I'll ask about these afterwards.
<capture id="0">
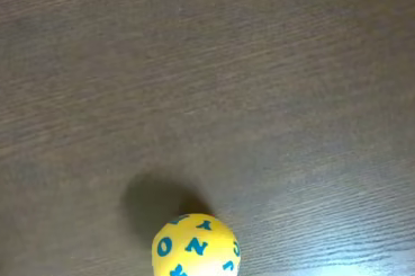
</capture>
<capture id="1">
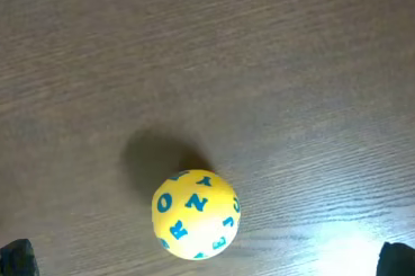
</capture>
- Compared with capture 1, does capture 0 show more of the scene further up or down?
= up
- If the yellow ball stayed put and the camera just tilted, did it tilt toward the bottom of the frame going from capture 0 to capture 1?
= yes
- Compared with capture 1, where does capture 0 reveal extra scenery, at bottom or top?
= top
